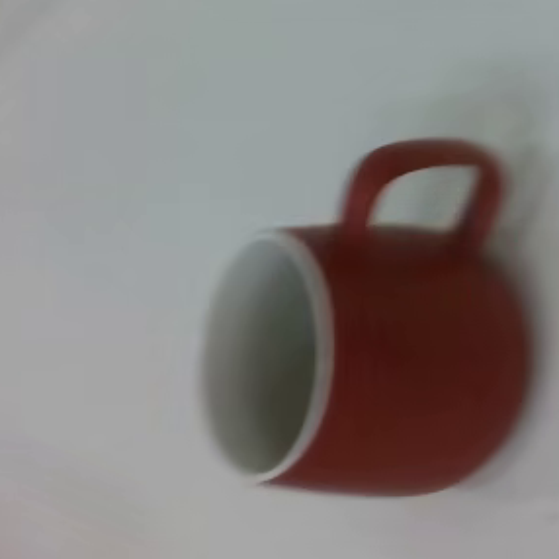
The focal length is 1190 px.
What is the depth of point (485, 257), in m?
0.413
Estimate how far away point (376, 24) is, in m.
0.497
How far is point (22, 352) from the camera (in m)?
0.737
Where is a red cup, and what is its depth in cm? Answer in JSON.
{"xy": [368, 366], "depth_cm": 35.3}
